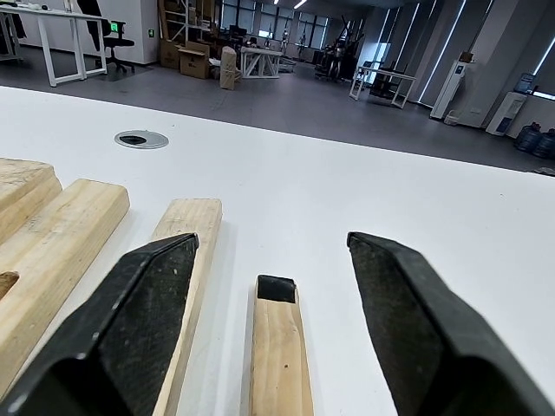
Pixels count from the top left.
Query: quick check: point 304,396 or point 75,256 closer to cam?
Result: point 304,396
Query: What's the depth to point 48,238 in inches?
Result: 5.5
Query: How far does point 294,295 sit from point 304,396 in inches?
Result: 2.0
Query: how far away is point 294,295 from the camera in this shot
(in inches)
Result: 6.0
